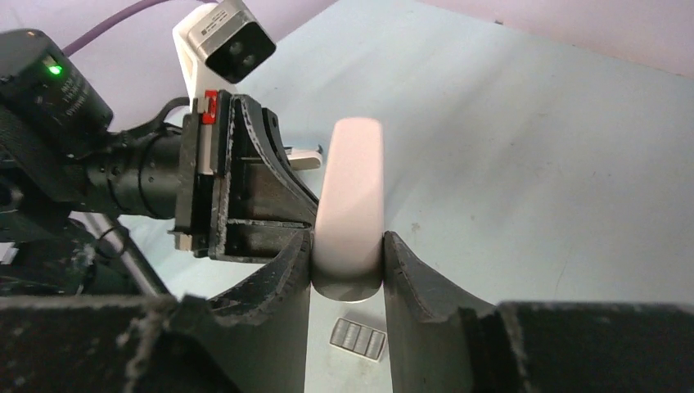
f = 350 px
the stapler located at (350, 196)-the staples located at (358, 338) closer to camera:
The stapler.
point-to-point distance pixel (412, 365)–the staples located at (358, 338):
31.6 cm.
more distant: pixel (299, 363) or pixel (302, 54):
Pixel (302, 54).
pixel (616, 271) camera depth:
37.1 cm.
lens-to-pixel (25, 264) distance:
32.7 cm.
